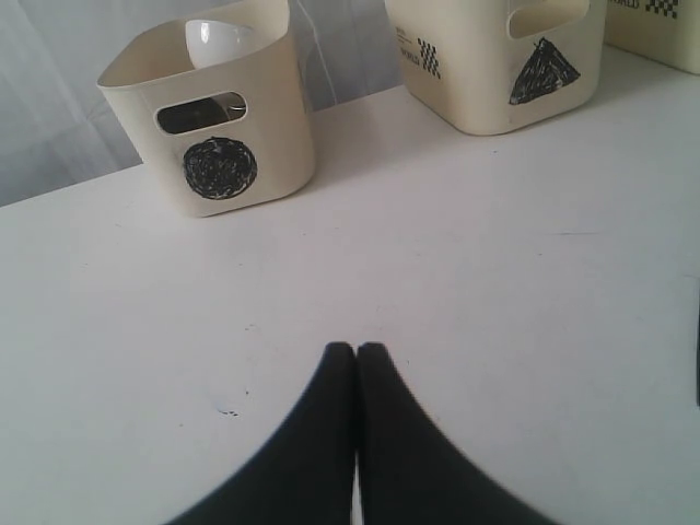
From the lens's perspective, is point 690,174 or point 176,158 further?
point 176,158

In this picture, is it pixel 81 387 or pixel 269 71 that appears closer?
pixel 81 387

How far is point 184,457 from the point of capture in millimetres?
296

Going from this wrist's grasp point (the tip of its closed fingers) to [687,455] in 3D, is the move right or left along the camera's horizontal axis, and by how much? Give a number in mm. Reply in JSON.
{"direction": "right", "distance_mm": 146}

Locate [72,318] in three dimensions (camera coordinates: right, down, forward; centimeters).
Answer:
(-22.2, 6.5, 43.8)

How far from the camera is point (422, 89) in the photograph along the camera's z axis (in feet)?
1.98

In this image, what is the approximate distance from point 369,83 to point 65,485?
611 millimetres

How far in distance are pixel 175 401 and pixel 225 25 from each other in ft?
1.16

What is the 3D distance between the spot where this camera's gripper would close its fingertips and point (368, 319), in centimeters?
23.8

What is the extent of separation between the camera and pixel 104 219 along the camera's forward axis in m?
0.59

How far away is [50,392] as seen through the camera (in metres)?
0.37

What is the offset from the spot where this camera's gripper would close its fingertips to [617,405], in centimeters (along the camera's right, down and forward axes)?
(12.9, 4.9, 14.4)

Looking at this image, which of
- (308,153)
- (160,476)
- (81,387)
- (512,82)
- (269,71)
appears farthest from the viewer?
(308,153)

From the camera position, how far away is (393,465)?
7.2 centimetres

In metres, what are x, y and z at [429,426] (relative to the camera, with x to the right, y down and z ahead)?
(0.013, 0.029, 0.084)

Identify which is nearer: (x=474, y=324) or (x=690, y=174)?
(x=474, y=324)

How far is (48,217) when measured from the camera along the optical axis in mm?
625

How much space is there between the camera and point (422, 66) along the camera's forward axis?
0.57 m

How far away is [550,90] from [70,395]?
1.537ft

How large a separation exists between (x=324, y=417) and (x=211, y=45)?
499 mm

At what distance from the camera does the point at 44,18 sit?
0.64 metres

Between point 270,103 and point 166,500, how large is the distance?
0.31m

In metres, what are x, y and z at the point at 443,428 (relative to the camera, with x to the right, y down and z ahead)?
(0.048, 0.096, 0.274)

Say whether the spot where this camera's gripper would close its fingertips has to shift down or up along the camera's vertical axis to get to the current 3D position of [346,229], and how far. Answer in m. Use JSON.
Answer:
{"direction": "up", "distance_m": 0.040}

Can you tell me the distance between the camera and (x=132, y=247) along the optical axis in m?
0.52

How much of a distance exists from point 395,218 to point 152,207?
28.3 centimetres

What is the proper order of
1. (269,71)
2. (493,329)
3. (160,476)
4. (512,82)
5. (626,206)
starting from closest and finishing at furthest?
1. (160,476)
2. (493,329)
3. (626,206)
4. (269,71)
5. (512,82)
